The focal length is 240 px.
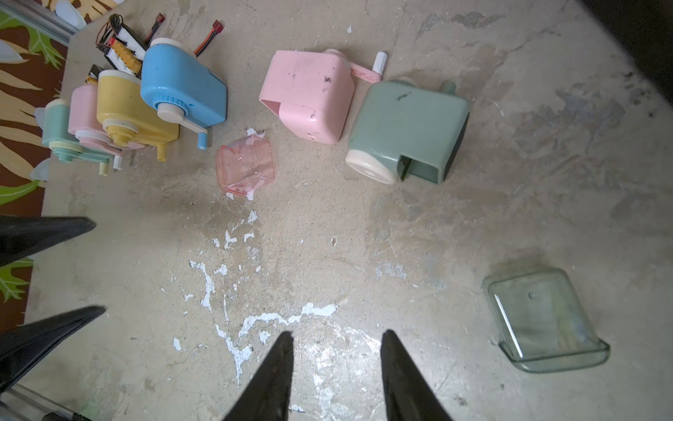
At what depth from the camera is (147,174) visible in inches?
14.92

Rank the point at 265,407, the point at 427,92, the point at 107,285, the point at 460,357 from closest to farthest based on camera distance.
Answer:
the point at 265,407, the point at 427,92, the point at 460,357, the point at 107,285

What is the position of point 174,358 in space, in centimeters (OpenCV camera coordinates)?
(-21.1, 18.2, 31.1)

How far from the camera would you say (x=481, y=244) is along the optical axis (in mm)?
197

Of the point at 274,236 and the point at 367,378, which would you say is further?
the point at 274,236

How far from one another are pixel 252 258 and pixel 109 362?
30.6 cm

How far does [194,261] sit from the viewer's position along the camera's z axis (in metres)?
0.317

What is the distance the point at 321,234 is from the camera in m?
0.252

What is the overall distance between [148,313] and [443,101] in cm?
44.0

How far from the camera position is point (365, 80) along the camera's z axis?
25.6 cm

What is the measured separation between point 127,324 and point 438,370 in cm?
42.9

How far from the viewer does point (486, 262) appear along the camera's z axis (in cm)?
19.4

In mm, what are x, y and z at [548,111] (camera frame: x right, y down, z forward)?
(173, -74, 191)

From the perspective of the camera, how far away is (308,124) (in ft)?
0.710

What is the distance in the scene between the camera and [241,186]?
301 mm

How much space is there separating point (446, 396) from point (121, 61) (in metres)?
0.647

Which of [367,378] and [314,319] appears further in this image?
[314,319]

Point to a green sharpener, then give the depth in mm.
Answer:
(407,130), 173 mm
